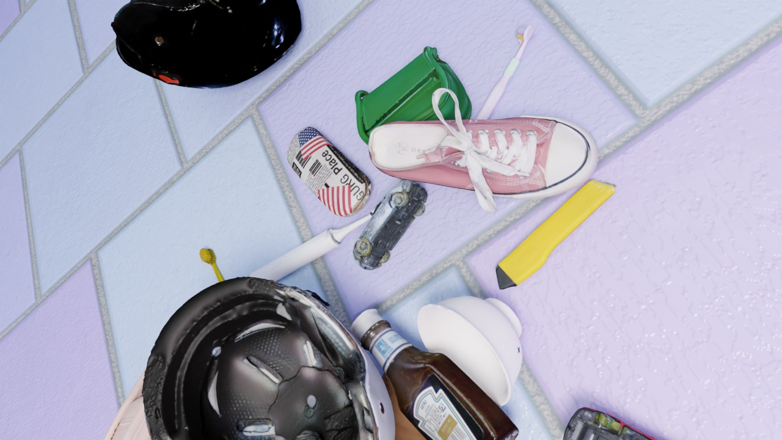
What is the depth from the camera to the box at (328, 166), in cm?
73.5
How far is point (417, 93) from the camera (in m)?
0.648
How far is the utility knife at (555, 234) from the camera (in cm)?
57.5
